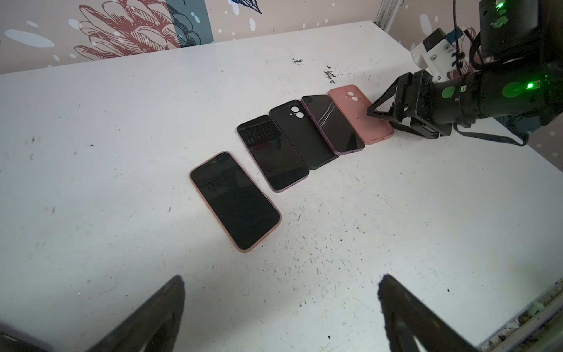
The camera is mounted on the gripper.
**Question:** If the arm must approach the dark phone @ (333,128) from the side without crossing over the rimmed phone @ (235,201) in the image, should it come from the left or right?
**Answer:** right

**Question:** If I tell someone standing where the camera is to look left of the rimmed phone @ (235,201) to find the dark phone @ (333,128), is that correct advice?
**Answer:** no

